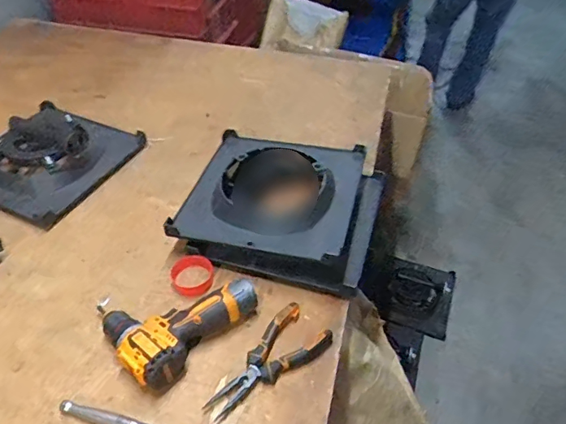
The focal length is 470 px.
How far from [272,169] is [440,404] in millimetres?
1207

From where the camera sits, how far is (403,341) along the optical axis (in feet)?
5.224

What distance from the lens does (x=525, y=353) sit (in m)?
1.653

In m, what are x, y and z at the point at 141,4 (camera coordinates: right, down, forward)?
(-0.468, -0.685, 1.561)

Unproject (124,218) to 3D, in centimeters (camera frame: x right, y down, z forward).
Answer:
(-29.9, 1.3, 89.4)

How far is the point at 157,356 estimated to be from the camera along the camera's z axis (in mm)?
628

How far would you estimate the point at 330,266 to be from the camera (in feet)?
2.428

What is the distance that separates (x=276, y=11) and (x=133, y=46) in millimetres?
851

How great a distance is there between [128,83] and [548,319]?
1.618m

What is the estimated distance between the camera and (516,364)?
163.6 cm

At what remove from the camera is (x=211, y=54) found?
129.7 cm

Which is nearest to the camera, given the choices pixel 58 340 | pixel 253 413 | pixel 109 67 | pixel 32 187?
pixel 253 413

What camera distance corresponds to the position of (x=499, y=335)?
1.676 metres

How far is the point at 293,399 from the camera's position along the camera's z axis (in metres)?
0.659

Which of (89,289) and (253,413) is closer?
(253,413)

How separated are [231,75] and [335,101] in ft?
0.926

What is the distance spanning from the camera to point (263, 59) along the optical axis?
1.257 metres

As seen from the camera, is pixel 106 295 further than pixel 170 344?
Yes

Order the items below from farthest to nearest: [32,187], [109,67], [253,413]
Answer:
1. [109,67]
2. [32,187]
3. [253,413]

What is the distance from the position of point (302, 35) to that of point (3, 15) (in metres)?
1.110

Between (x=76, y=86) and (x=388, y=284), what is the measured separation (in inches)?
45.93

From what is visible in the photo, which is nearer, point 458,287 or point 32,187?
point 32,187

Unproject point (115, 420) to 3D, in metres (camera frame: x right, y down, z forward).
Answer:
(-0.217, 0.271, 0.615)
